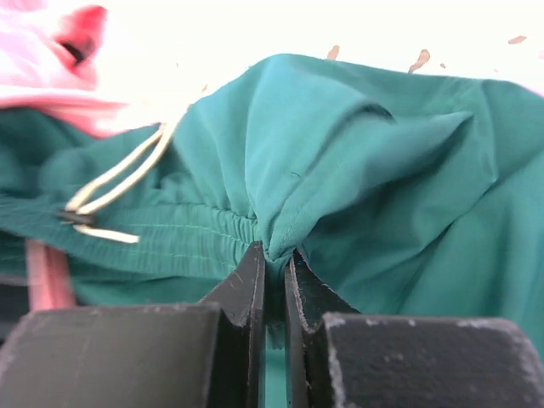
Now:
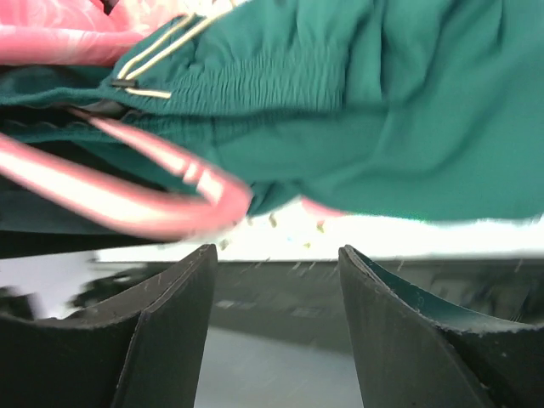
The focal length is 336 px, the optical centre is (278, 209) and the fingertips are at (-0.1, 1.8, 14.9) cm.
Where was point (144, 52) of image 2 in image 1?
[109, 173]
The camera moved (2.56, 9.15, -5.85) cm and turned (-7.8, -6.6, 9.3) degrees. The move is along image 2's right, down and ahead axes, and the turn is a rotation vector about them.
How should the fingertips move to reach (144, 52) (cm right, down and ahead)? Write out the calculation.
Match in image 1: (109, 173)
Lens distortion: small
Without the rotation = (109, 173) rotated by (7.8, 6.6, -9.3) degrees = (145, 153)
Shift in y = 153 - 52 = 101 px
Pixels from centre = 153 - 209 = -56 px
Depth = (focal length × move down - pixels from centre × move ahead) / shift = (336 × 9.15 - (-56) × (-5.85)) / 101 = (3074.4 - 327.6) / 101 = 2746.8 / 101 = 27.2 cm
Right of the camera ≈ -10.9 cm
Down from the camera ≈ -12.8 cm
From the fingertips = (right, down, depth) - fingertips = (-10.9, -12.8, 27.2) - (-0.1, 1.8, 14.9) = (-10.8, -14.6, 12.3) cm
Between the fingers? no
